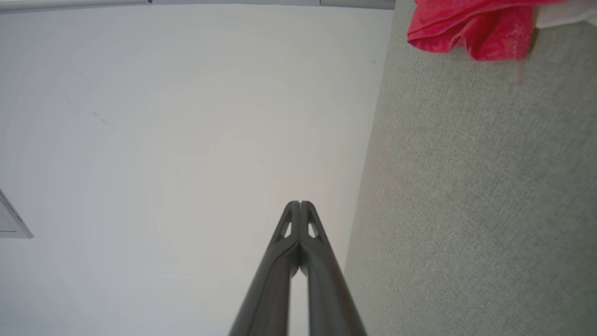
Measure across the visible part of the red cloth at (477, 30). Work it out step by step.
True size ≈ 7.6 cm
Opposite edges: (408, 30), (532, 30)
Size in pixels = 532 − 408 = 124 px
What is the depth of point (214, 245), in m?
0.715
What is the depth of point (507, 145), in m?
0.133
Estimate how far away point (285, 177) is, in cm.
61.8
